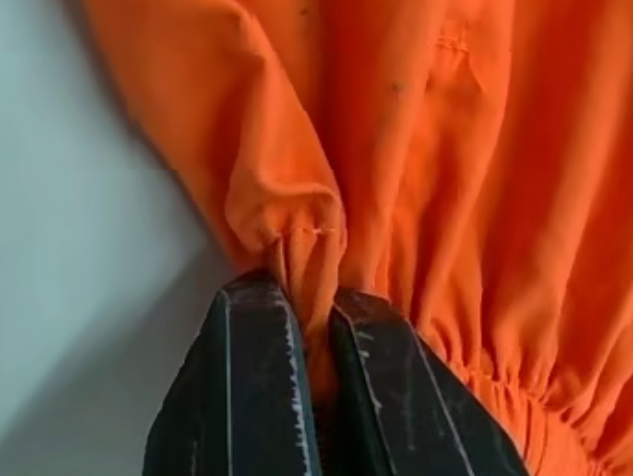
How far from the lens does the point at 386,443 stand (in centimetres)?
6.5

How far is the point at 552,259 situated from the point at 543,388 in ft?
0.066

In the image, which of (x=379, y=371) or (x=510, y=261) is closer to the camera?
(x=379, y=371)

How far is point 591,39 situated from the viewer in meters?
0.111

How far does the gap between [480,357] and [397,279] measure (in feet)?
0.062

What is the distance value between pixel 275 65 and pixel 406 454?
4.6 cm

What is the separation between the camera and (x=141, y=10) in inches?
3.17

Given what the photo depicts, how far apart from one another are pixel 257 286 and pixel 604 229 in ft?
0.198

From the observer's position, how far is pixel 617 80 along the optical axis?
0.112m

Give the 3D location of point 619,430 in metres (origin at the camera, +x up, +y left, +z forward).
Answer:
(-0.032, -0.049, 0.123)

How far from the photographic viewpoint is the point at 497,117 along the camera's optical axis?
0.341 feet

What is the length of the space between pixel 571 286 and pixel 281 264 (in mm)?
52

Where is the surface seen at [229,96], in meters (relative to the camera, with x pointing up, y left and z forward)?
(0.016, 0.010, 0.085)

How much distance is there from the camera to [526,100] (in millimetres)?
110

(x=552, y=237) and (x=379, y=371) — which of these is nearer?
(x=379, y=371)

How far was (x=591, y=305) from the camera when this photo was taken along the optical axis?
0.114 metres

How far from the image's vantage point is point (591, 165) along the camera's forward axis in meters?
0.110

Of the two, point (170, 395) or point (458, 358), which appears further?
point (458, 358)

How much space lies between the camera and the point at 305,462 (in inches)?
2.41

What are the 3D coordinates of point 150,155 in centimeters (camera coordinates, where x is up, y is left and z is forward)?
(1.1, 2.2, 9.7)

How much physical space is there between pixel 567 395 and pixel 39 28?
3.61 inches
